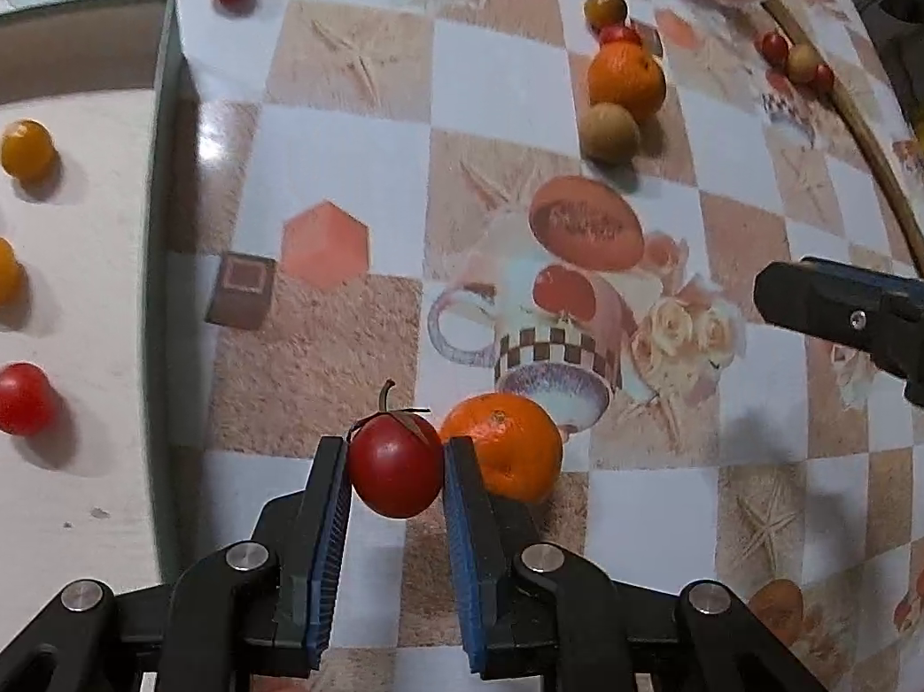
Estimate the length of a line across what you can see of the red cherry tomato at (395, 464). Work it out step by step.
True span ≈ 2.4 cm
Edge pixels: (395, 411), (395, 519)
Span in pixels = 519 - 411 = 108 px
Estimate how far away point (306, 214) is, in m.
0.18
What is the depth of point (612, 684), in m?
0.05
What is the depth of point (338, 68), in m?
0.20
